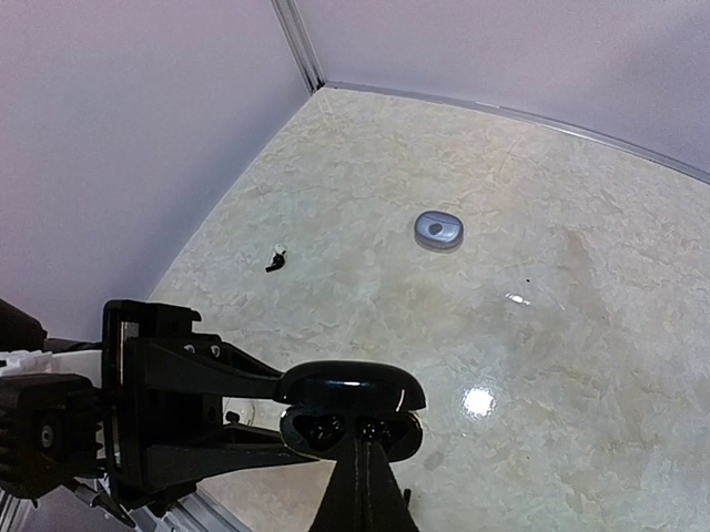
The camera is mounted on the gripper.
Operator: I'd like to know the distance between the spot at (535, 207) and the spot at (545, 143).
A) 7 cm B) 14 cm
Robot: B
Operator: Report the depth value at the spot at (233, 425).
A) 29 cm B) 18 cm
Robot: B
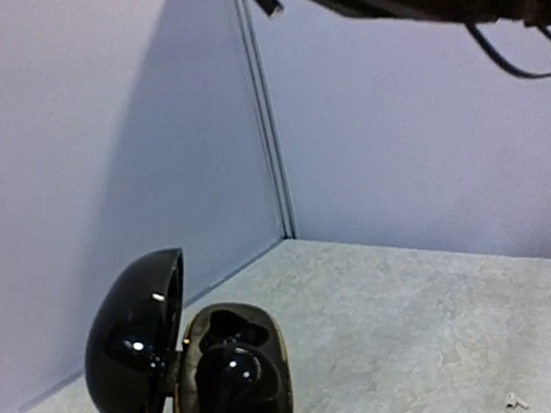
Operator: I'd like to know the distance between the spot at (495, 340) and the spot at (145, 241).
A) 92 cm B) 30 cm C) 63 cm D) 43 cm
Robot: C
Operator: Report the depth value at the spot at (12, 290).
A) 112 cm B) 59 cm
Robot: B
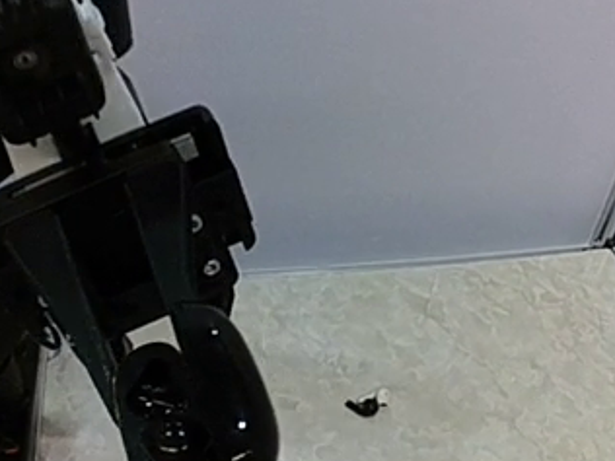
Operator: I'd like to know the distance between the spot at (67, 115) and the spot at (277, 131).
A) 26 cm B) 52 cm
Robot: B
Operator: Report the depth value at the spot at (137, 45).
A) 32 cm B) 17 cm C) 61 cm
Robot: C
